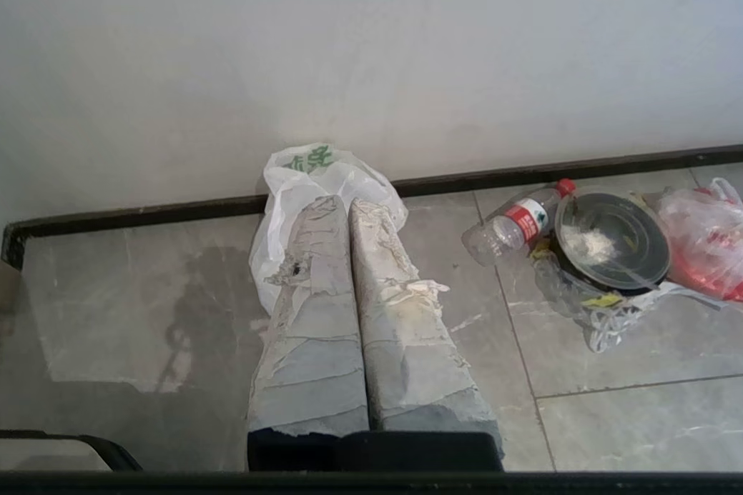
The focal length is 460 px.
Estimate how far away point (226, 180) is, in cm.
74.6
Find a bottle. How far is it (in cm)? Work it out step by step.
Location: (495, 236)
Opposite edges: (470, 252), (558, 201)
Size in the image = √((558 - 470)² + (252 - 201)²) = 102 px
Real size ≈ 16.5 cm
Depth = focal length · real size / size in the image = 460 · 16.5 / 102 = 74.4 cm
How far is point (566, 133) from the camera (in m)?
0.736
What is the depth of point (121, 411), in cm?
68.2
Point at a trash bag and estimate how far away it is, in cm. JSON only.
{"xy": [292, 178], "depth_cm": 58.3}
